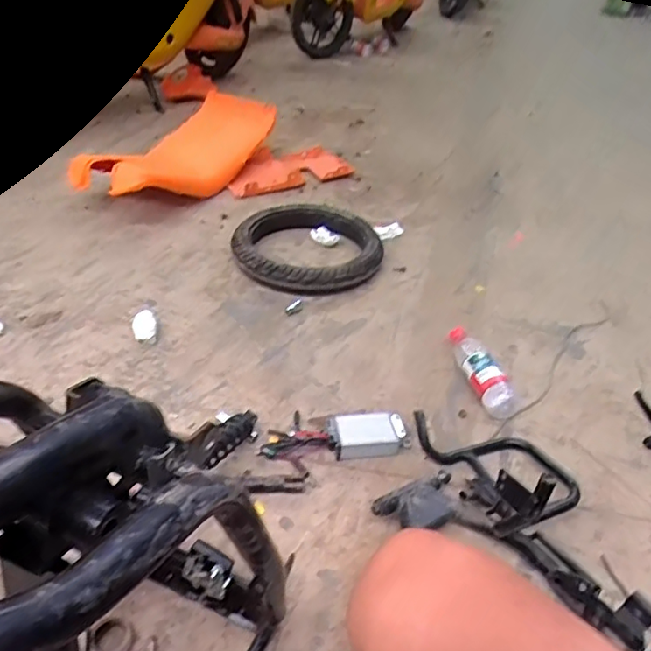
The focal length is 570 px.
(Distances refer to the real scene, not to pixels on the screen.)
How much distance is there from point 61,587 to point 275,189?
4.575 ft

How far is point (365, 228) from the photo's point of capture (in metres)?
1.35

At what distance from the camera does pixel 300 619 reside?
739 millimetres

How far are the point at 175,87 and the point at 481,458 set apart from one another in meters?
1.75

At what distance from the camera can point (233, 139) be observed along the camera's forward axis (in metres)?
1.63

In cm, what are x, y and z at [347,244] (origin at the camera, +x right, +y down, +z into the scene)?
(5.4, -19.6, 137.1)

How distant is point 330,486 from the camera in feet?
2.96

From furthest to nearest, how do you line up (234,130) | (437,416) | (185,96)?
(185,96) > (234,130) > (437,416)

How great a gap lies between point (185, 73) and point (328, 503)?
5.952 feet

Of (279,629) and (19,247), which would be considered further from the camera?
(19,247)

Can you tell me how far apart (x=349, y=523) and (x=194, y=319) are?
53.9cm

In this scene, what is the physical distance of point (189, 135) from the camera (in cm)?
168.3

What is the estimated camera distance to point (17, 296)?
1.18 m

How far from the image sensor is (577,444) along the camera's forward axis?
97.4cm

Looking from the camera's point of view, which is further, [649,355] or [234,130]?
[234,130]

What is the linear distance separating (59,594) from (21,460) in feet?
0.34

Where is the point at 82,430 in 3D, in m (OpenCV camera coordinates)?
(-0.163, 0.070, 0.380)

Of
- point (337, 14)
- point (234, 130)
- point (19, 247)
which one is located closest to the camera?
point (19, 247)

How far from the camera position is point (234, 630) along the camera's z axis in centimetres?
72.3

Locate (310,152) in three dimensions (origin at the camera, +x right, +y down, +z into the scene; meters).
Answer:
(-0.046, -0.524, 1.721)

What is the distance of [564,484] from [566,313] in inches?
16.98

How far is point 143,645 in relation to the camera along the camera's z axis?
697mm

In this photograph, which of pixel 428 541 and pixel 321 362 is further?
pixel 321 362
